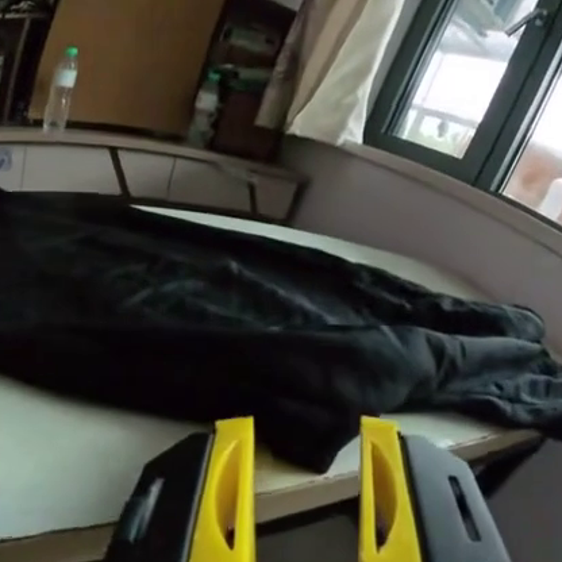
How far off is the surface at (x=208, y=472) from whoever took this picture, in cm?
8.8 cm
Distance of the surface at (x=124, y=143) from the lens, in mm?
1188 mm
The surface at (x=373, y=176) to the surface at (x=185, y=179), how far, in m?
0.626 m
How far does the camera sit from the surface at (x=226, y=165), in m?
1.384 m
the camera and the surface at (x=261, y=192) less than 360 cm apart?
yep
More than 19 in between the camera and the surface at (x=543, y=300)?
yep
